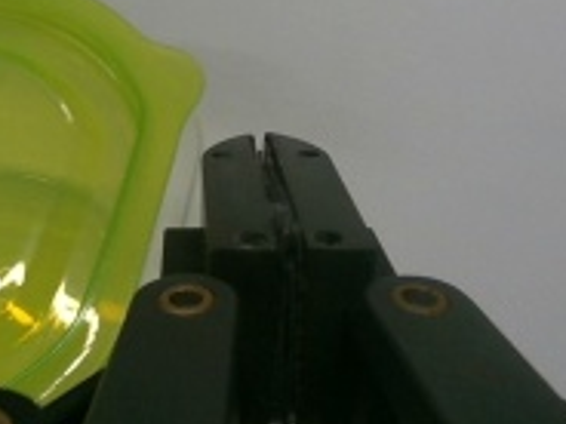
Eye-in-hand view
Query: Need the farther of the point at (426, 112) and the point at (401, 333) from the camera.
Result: point at (426, 112)
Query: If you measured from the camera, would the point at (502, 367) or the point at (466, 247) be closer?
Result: point at (502, 367)
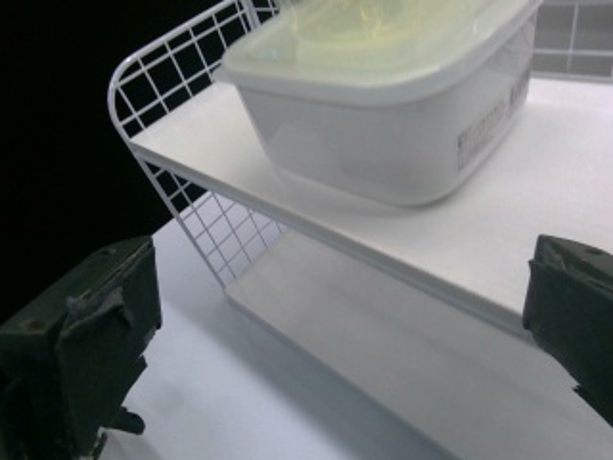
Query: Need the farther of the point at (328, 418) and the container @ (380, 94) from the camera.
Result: point at (328, 418)
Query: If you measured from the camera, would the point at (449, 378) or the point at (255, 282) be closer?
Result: point at (449, 378)
